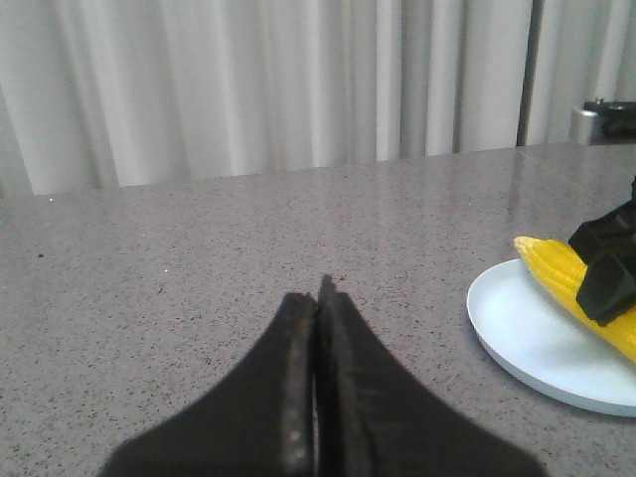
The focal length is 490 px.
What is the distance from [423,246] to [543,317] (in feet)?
0.509

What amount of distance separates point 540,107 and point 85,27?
709 mm

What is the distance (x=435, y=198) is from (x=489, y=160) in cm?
17.9

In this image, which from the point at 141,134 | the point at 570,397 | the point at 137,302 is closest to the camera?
the point at 570,397

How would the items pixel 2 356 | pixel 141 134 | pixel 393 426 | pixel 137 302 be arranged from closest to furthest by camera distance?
1. pixel 393 426
2. pixel 2 356
3. pixel 137 302
4. pixel 141 134

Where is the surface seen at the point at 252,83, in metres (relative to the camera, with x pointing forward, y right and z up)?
(0.745, -0.100, 0.202)

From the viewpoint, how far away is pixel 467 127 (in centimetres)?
84.6

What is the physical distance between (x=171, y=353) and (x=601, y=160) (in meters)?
0.686

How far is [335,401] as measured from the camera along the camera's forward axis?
0.083 metres

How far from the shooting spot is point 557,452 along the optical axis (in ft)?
0.992

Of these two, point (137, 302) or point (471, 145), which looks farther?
point (471, 145)

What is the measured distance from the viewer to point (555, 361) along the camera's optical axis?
1.205 feet

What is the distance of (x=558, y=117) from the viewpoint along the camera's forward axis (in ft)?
2.765

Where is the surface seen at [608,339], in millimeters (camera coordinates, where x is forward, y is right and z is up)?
(354, 209, -88)

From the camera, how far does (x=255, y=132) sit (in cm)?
77.7

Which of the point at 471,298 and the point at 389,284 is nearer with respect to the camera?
the point at 471,298

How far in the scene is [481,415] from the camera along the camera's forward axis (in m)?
0.330

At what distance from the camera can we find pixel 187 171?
2.622 feet

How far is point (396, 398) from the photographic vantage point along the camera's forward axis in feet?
0.240

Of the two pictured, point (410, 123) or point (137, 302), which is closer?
point (137, 302)

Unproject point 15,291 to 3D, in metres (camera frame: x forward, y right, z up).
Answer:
(0.506, -0.312, -0.077)

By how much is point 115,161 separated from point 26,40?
0.198 meters

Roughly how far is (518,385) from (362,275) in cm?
18.4
